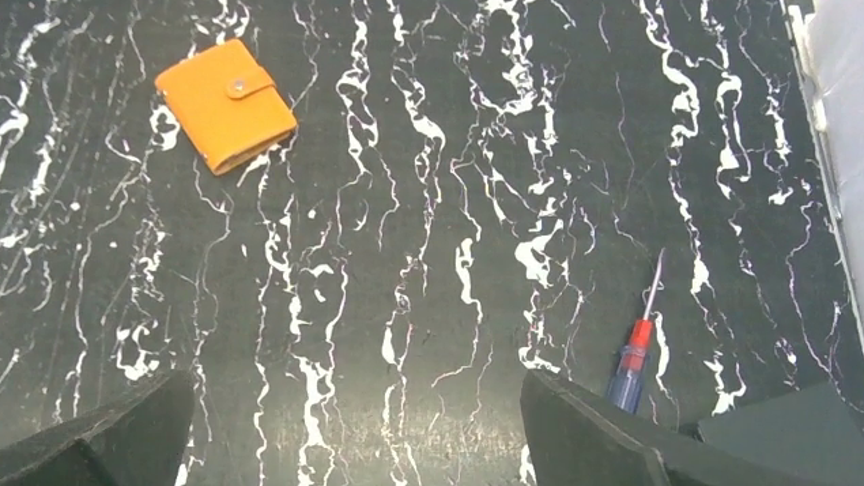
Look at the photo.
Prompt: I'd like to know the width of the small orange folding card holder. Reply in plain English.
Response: Measured across, the small orange folding card holder comes to 8.2 cm.

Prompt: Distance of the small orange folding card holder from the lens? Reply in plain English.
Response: The camera sees the small orange folding card holder at a depth of 47.7 cm.

